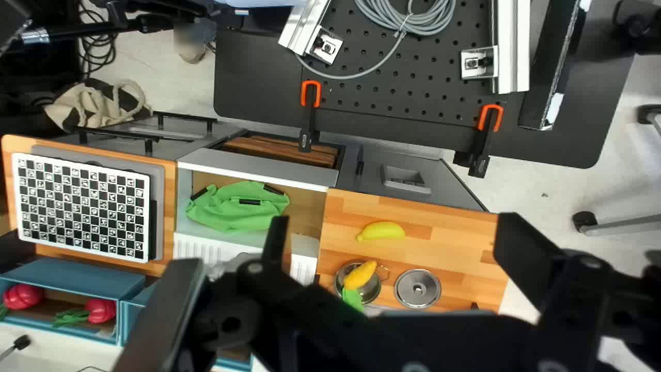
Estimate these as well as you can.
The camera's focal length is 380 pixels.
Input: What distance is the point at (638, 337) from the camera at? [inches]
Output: 4.4 in
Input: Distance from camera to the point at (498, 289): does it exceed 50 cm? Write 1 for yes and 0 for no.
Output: 1
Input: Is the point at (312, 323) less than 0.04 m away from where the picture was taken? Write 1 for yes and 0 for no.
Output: 0
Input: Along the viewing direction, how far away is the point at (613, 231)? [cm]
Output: 114.8 cm
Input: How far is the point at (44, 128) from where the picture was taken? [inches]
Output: 50.0 in
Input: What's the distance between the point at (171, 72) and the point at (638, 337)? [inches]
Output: 57.1 in
